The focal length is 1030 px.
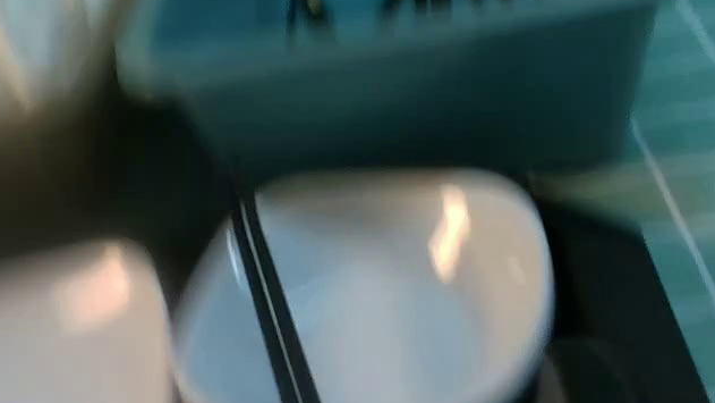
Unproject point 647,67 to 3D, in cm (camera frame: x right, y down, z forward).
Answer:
(13.3, -6.2, 47.7)

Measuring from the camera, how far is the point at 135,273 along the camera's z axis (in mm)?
391

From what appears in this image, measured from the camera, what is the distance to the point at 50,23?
456mm

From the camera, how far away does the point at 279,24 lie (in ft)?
1.83

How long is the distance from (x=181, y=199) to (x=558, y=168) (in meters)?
0.16

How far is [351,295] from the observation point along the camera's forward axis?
1.196ft

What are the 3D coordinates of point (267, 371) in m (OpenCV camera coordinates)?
(-0.028, 0.054, 0.327)

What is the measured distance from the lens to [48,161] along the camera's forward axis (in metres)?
0.44

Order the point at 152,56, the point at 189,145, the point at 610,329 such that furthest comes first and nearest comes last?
the point at 189,145, the point at 152,56, the point at 610,329

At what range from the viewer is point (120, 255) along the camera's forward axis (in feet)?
1.32

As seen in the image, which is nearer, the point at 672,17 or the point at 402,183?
the point at 402,183

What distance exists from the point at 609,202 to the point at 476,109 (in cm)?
6.2

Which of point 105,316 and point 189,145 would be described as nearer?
point 105,316

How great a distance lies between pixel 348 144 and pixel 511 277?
114mm

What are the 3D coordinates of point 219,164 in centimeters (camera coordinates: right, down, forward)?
(-5.9, -1.6, 43.3)

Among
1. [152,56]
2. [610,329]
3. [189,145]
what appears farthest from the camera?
[189,145]

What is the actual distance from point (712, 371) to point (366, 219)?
0.13 m

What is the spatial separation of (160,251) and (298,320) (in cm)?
8.6

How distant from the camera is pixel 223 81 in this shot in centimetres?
38.6

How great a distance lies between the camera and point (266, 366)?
32.8 centimetres

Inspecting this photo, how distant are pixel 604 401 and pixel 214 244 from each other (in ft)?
1.05

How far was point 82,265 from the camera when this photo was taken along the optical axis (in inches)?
15.70

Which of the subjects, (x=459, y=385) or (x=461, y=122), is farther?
(x=461, y=122)
